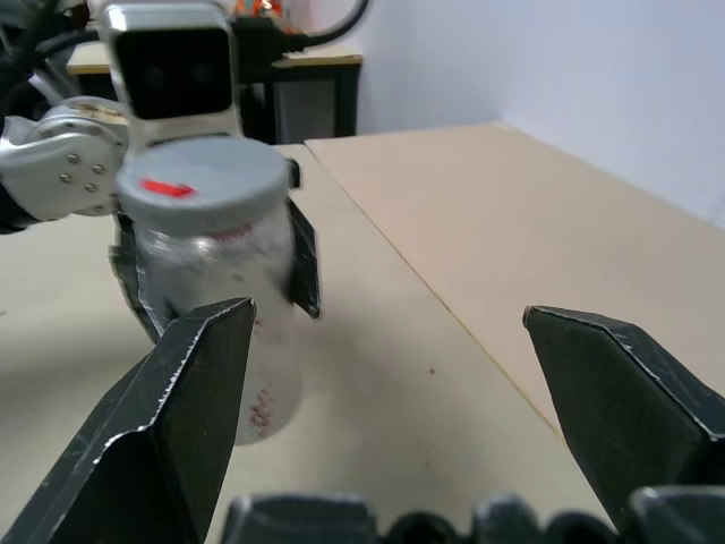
### In three-dimensional space, how far apart are pixel (540,333) and pixel (420,468) in cm?
~18.6 cm

### Compute the depth of pixel (70,160) in camera coordinates. (Unit: cm)
~21.2 cm

### What's the range from the camera to pixel (420,468) in cm?
~25.4 cm

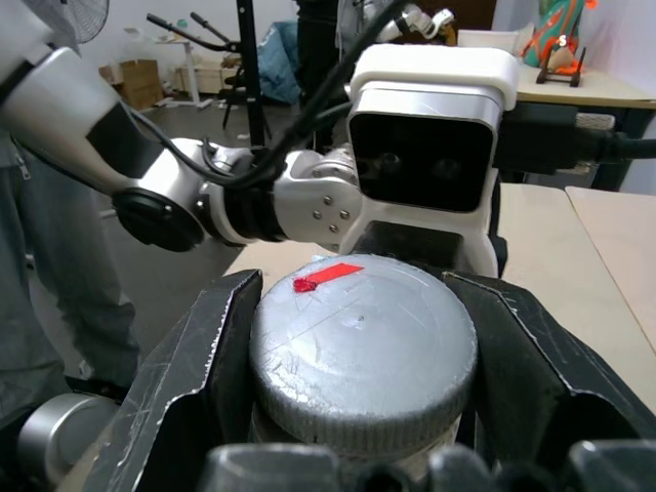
### In three-dimensional space, how far apart are pixel (558,43) and pixel (462,94) in cm?
~121.0 cm

### Compute the depth of pixel (356,79) in camera coordinates. (Unit: cm)
~12.1 cm

### What's the range from the camera to pixel (462,94) in cm?
~10.9 cm

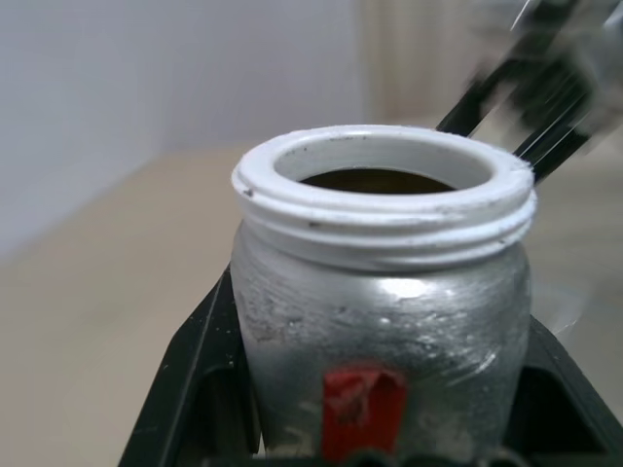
### In three-dimensional space, how far apart are pixel (295,64) and pixel (331,346) in cm?
~88.4 cm

### Compute the depth of pixel (279,15) in camera coordinates. (Unit: cm)
~80.7 cm

### What's the range from the camera to pixel (254,436) in cm?
~6.6 cm

